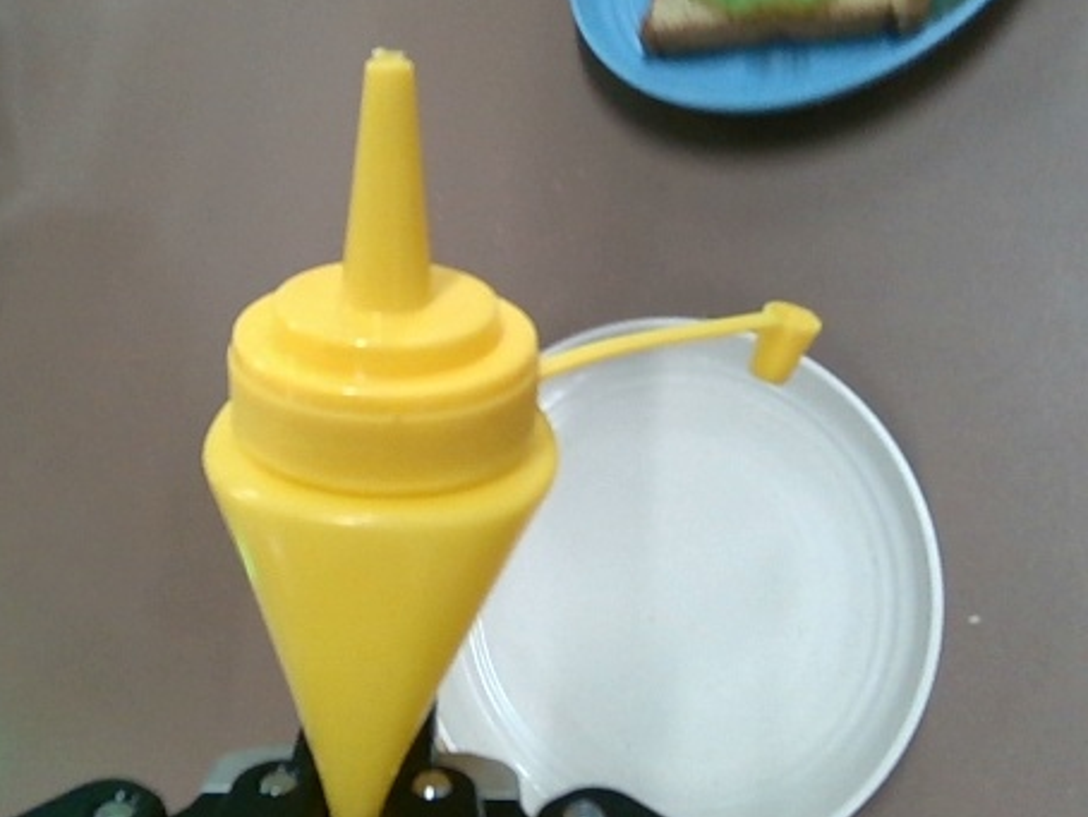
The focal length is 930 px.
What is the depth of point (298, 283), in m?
0.112
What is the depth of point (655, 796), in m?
0.323
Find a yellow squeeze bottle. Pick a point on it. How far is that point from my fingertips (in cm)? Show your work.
Where the fingertips would meet: at (383, 717), depth ≈ 16.4 cm
Yellow squeeze bottle: at (382, 446), depth ≈ 9.8 cm
Forward = object depth - fingertip depth = 9.8 - 16.4 = -6.6 cm
Right of the fingertips ≈ 0.4 cm
Down from the fingertips ≈ -5.3 cm
Distance = √(forward² + right² + down²) = √((-6.6)² + 0.4² + (-5.3)²) = 8.5 cm
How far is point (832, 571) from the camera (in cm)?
31.3
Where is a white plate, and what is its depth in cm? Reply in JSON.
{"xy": [708, 633], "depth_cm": 33.1}
